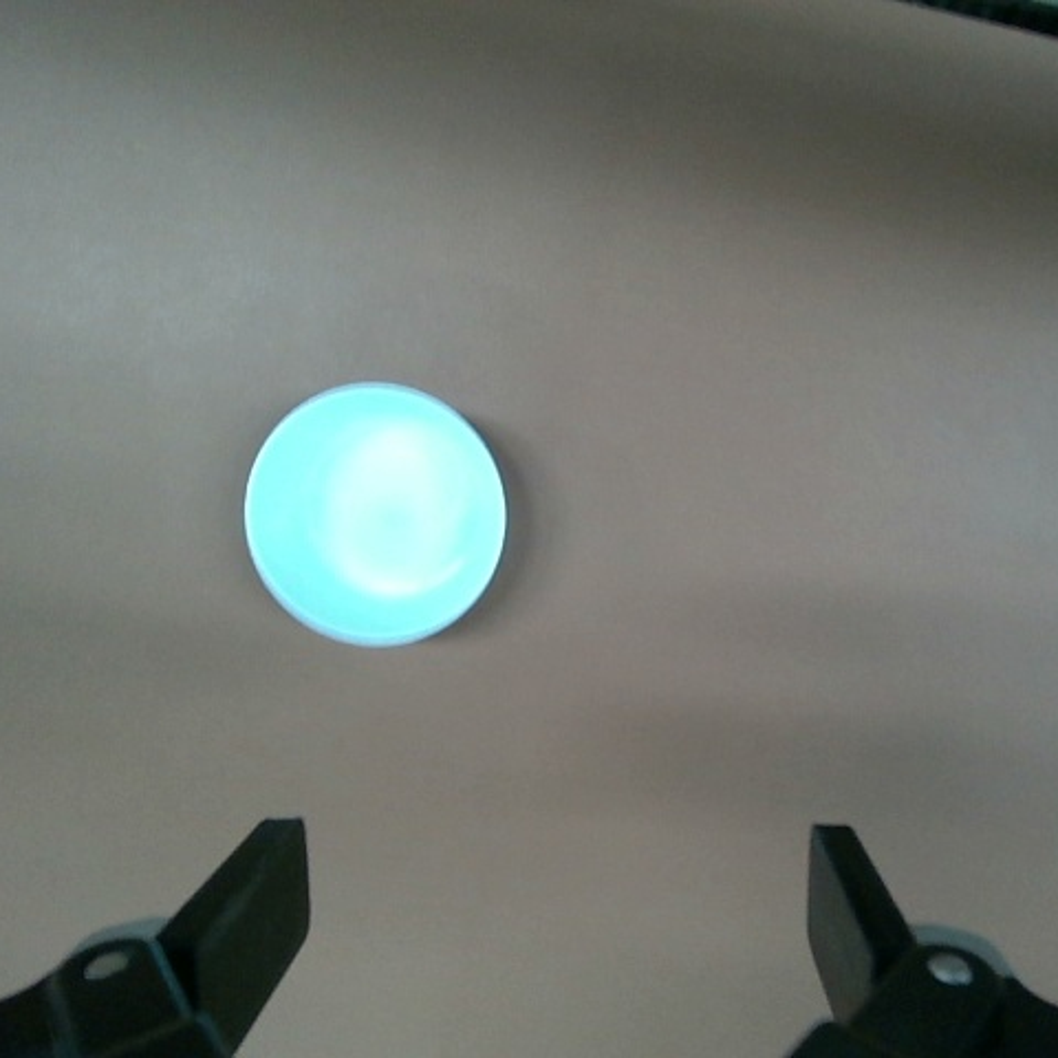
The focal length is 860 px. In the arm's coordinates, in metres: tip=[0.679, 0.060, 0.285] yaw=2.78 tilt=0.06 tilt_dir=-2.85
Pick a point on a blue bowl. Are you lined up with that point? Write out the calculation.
Blue bowl: pixel (375, 494)
Where the gripper would land: (571, 602)
Offset right in the image: about -0.097 m
Offset up in the image: about 0.058 m
Image right, in the arm's axes = (cos(yaw), sin(yaw)) = (cos(2.78), sin(2.78)) = (-0.935, 0.354)
Image up, in the arm's axes = (-sin(yaw), cos(yaw)) = (-0.354, -0.935)
Move = offset right * image right + offset up * image up = -0.097 * (-0.935, 0.354) + 0.058 * (-0.354, -0.935) = (0.070, -0.089) m
New position = tip + move = (0.679, 0.060) + (0.070, -0.089) = (0.749, -0.029) m
Length of the move = sqrt(0.070^2 + (-0.089)^2) = 0.113 m
Lined up (within 0.02 m)? 0.113 >= 0.02, so no
